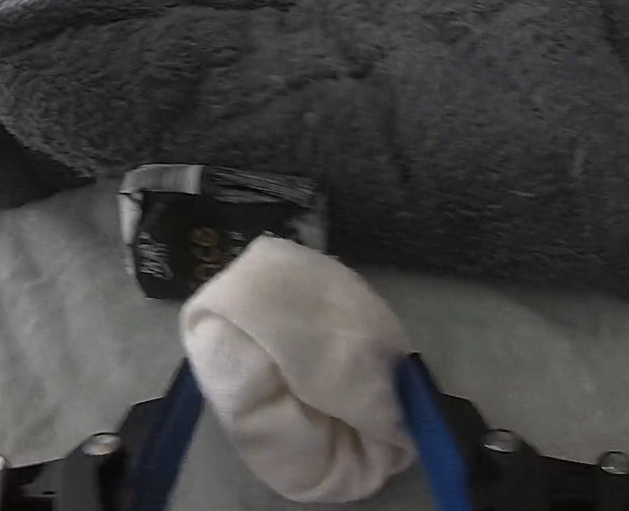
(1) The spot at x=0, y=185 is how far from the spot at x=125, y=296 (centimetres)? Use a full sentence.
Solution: The Euclidean distance from the spot at x=125, y=296 to the spot at x=0, y=185 measures 11.9 cm.
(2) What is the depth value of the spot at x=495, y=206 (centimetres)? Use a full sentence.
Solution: In this image, the depth of the spot at x=495, y=206 is roughly 13.0 cm.
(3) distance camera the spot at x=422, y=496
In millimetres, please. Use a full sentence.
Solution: In this image, the depth of the spot at x=422, y=496 is roughly 107 mm.
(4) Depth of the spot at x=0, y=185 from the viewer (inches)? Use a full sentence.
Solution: The distance from the camera to the spot at x=0, y=185 is 7.3 in.
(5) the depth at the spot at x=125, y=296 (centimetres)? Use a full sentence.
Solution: From the lens, the spot at x=125, y=296 is about 16.2 cm away.
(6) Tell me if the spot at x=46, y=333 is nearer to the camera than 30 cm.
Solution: yes
